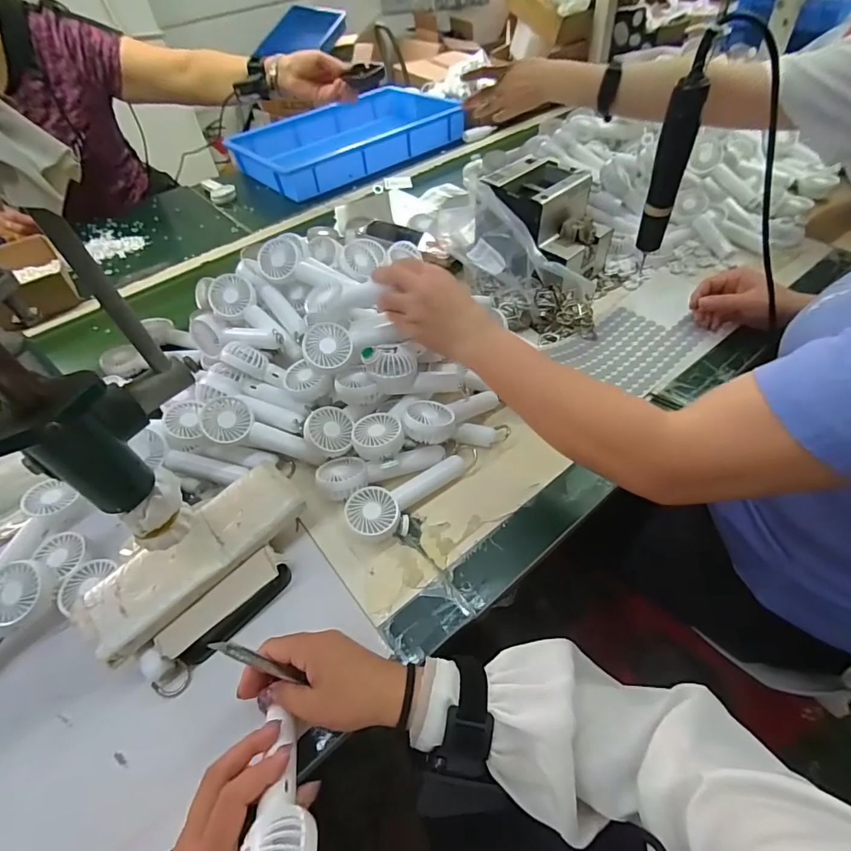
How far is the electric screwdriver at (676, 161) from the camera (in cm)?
56.3
